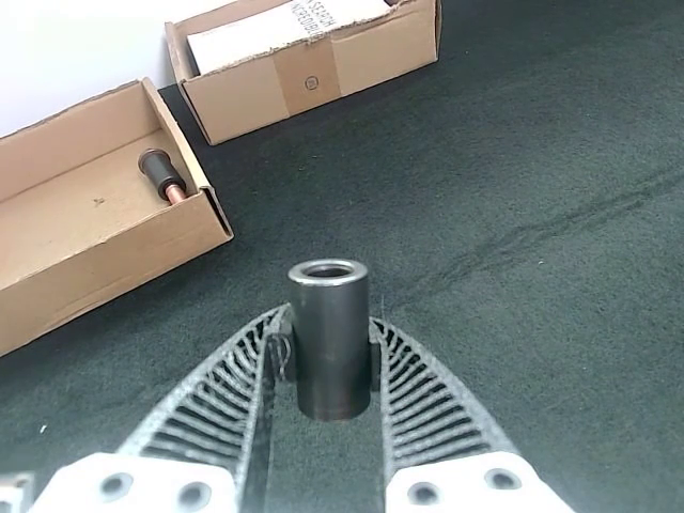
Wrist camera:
> real length of the dark sleeve?
0.041 m
> Tell me the distance from the viewpoint to the dark sleeve.
0.119 m
> The dark sleeve — how wide is it in reality?
0.018 m
